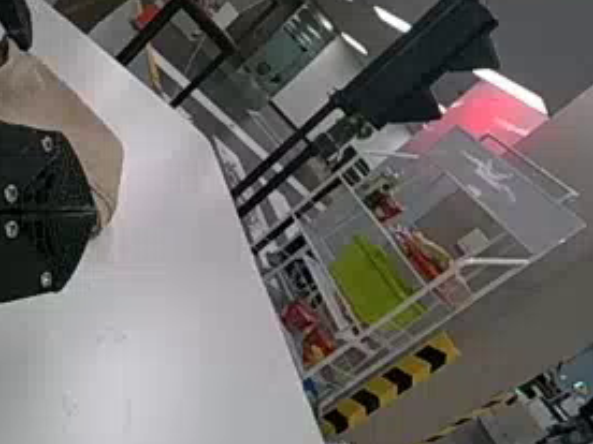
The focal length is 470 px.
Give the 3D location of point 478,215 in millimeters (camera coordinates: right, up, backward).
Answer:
(900, 35, -2440)

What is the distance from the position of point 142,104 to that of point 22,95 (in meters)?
0.412

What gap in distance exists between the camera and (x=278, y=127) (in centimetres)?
785.4

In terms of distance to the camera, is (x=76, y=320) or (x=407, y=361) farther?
(x=407, y=361)

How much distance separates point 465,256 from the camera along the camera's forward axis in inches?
94.24

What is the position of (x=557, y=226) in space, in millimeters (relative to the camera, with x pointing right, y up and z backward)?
(917, -13, -1747)

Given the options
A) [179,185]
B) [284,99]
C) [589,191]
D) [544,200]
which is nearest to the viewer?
[179,185]

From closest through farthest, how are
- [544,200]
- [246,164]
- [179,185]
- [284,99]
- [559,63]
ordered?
[179,185] → [544,200] → [559,63] → [246,164] → [284,99]

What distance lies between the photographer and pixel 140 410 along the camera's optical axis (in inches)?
13.51

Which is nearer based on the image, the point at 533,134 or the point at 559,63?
the point at 533,134

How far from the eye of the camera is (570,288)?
223.0 centimetres

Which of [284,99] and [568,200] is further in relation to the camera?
[284,99]

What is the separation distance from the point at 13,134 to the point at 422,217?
8.472ft

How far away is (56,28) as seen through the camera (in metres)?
0.745

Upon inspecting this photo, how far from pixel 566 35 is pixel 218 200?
3847 millimetres

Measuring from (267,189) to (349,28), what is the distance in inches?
217.17

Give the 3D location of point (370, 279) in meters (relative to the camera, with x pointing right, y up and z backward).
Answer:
(0.270, -0.216, -1.791)

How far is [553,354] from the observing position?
2604mm

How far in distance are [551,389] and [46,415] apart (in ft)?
34.055

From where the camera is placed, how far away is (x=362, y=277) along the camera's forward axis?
181.7 cm

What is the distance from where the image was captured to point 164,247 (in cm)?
54.6

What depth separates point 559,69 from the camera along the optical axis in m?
4.088

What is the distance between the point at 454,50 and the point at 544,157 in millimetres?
698
